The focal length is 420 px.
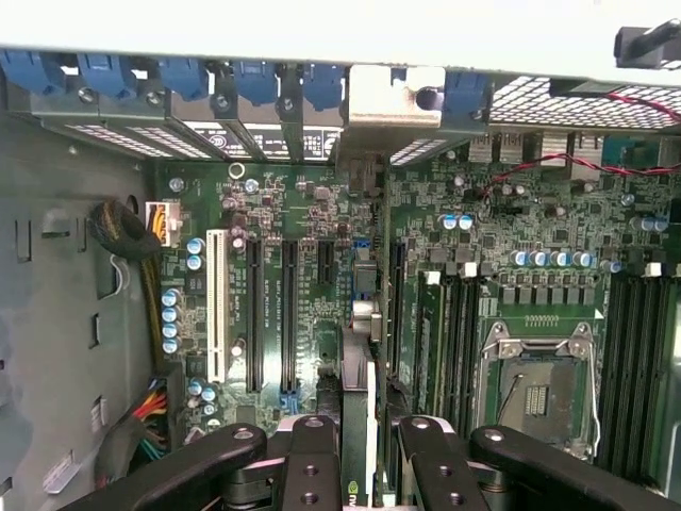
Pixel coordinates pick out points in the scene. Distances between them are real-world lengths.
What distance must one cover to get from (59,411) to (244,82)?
5.50 inches

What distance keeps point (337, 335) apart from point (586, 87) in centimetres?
18.0

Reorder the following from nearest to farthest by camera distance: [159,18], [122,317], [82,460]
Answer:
1. [159,18]
2. [82,460]
3. [122,317]

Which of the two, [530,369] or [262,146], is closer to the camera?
[262,146]

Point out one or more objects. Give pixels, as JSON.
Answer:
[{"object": "thin dark circuit-card gpu", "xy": [363, 318]}]

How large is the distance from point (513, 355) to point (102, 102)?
0.244m

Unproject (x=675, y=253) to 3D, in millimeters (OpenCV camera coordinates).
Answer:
(210, -4, 259)

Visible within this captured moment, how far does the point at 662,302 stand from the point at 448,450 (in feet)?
0.817

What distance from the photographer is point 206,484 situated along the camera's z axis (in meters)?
0.087

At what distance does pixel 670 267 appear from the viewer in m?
0.248

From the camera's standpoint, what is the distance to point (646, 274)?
24.6cm

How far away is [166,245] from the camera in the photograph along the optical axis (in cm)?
21.6

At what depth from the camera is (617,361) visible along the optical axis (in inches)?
10.45

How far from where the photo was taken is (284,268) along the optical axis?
24.2cm

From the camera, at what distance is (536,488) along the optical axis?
8.8 cm

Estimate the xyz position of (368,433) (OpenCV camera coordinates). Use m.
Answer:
(0.009, 0.052, 0.126)

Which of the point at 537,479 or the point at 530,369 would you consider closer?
the point at 537,479

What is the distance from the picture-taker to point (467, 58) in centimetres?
9.2
